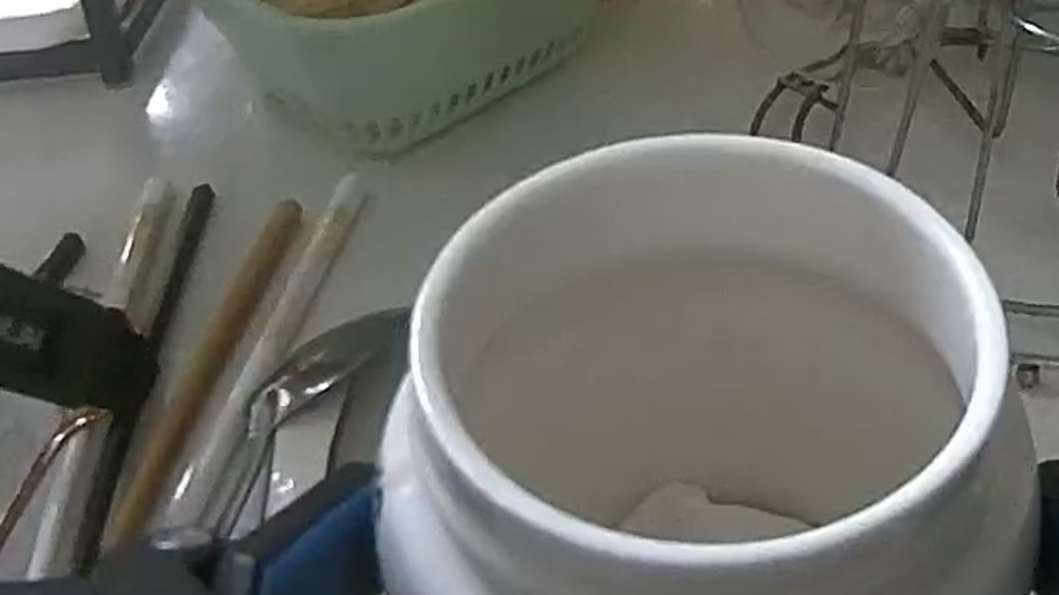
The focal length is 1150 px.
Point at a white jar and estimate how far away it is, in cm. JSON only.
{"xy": [757, 321], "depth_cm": 14.5}
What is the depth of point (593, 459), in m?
0.150
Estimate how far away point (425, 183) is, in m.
0.350
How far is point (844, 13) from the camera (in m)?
0.431
